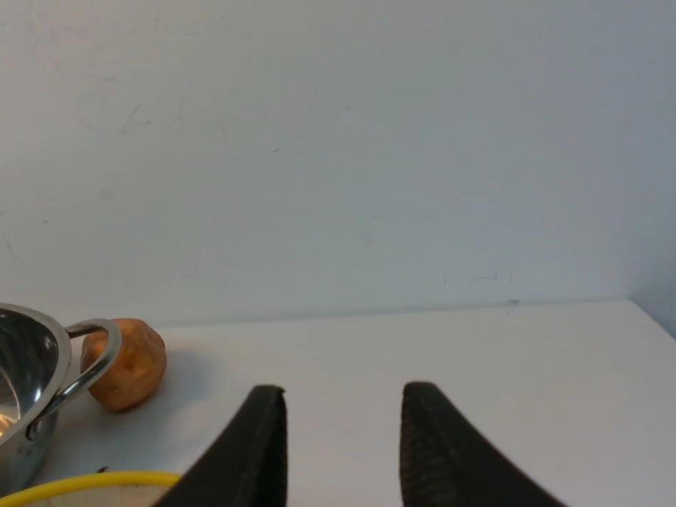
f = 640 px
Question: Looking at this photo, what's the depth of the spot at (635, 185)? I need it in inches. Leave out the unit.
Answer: 21.0

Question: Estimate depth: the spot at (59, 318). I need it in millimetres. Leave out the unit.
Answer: 586

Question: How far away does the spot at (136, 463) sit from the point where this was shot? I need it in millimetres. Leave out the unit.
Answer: 395

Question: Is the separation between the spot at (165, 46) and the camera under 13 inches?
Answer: no

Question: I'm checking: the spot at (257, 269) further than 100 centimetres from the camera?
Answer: no

